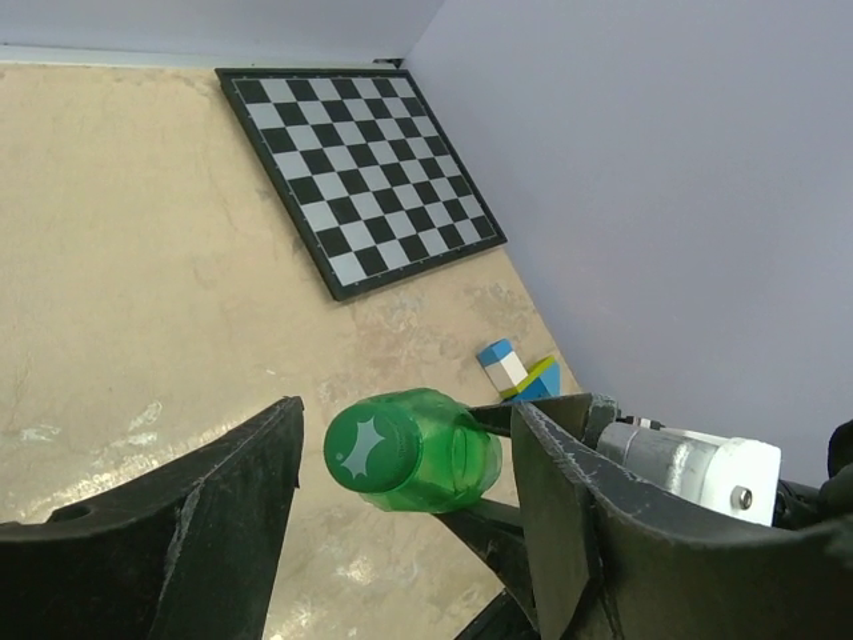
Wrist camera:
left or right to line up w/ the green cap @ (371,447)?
Left.
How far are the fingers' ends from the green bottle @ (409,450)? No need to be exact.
Approximately 0.03 m.
